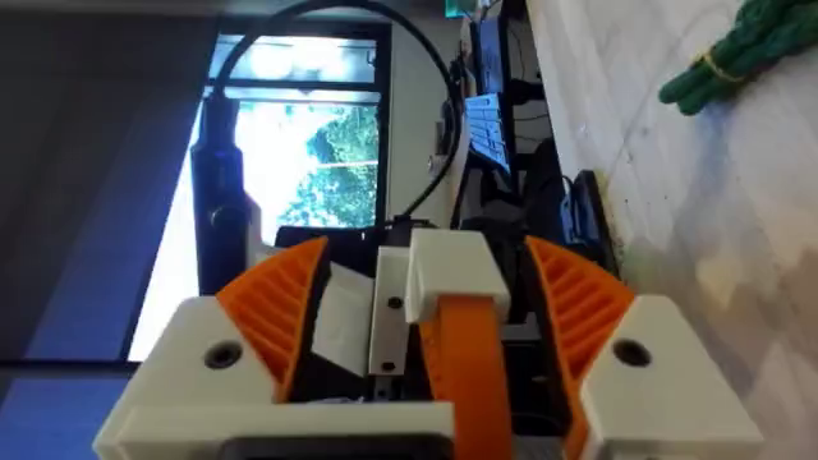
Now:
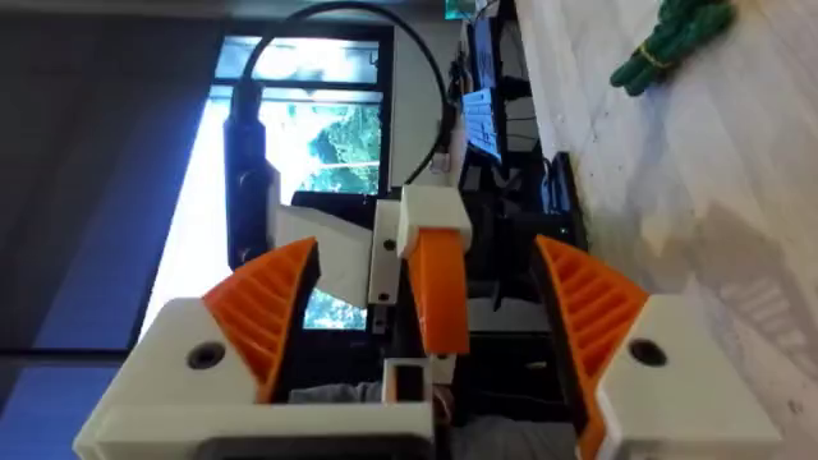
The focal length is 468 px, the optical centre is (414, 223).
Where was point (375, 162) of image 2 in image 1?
[373, 162]
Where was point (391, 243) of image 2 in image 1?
[398, 301]
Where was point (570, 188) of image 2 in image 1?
[598, 213]
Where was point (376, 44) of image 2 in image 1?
[373, 42]
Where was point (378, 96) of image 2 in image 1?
[376, 96]
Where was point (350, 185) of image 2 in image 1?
[349, 185]
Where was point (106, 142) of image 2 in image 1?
[98, 146]
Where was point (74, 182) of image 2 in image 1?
[65, 187]
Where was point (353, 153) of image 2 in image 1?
[351, 153]
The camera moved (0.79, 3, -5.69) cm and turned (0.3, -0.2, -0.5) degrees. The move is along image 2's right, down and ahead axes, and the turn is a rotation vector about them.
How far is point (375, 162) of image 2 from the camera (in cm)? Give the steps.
Same point in image 1: (373, 162)
Lens distortion: small
Without the rotation = (373, 162) rotated by (-0.3, 0.2, 0.5) degrees = (375, 164)
Disparity in y = 164 - 162 = 2 px, too small to triangulate
Depth by eye ≈ 297.3 cm
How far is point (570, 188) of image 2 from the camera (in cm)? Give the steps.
Same point in image 1: (598, 213)
Lens distortion: small
Without the rotation = (598, 213) rotated by (-0.3, 0.2, 0.5) degrees = (600, 217)
Disparity in x = 600 - 570 = 30 px
Pixels from centre = 600 - 414 = 186 px
Depth = (focal length · move right - pixels from centre · move ahead) / disparity = (468 · 0.79 - 186 · (-5.69)) / 30 = (369.72 - (-1058.34)) / 30 = 1428.06 / 30 = 47.6 cm
